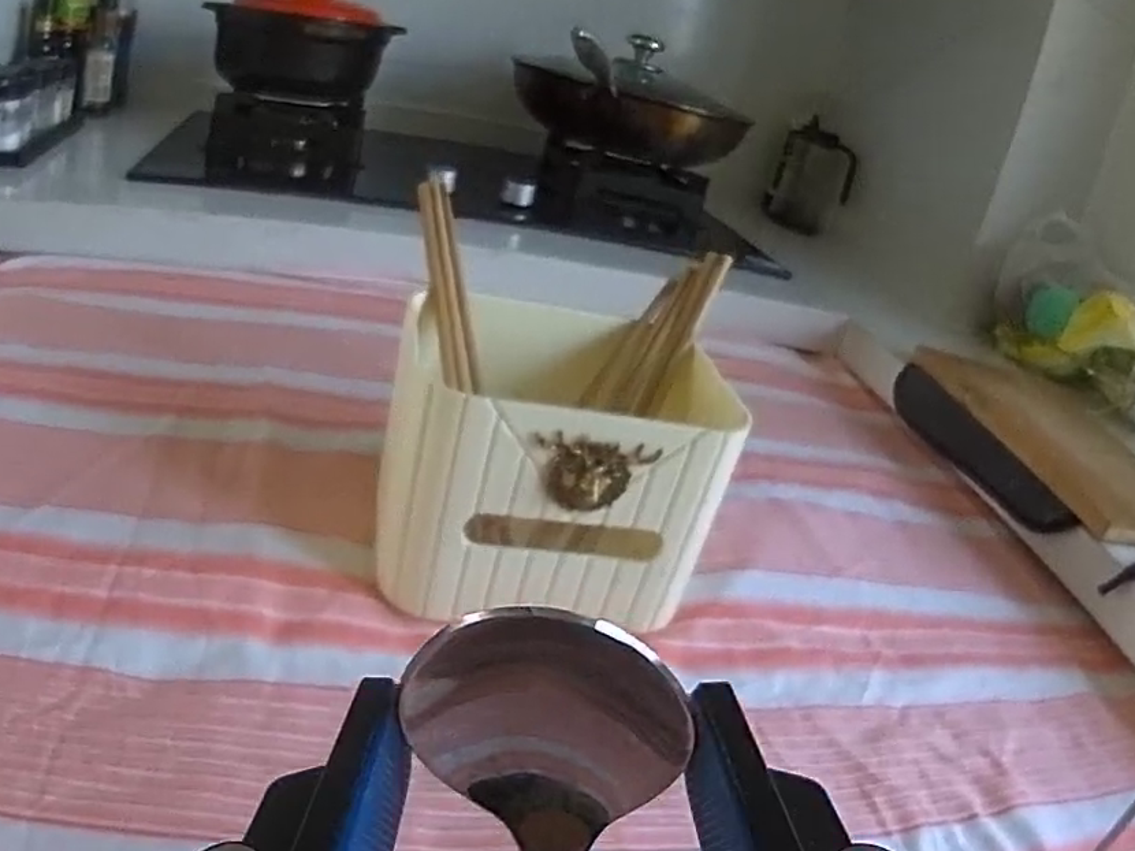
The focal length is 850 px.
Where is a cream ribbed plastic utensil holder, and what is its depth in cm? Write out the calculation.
Position in the image: (468, 526)
Edge pixels: (385, 445), (720, 499)
Span in pixels = sqrt((720 - 385)**2 + (499 - 445)**2) = 339 px
True span ~ 15.8 cm
Distance from the camera = focal length * true span / span in pixels = 850 * 15.8 / 339 = 39.6 cm
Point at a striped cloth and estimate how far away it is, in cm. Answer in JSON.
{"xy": [66, 599], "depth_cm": 34.6}
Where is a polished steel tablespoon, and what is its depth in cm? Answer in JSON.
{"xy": [544, 717], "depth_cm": 11.7}
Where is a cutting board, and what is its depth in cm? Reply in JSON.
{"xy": [1061, 439], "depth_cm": 67.4}
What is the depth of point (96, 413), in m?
0.474
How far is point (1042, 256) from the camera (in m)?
0.922
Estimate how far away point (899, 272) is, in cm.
111.6
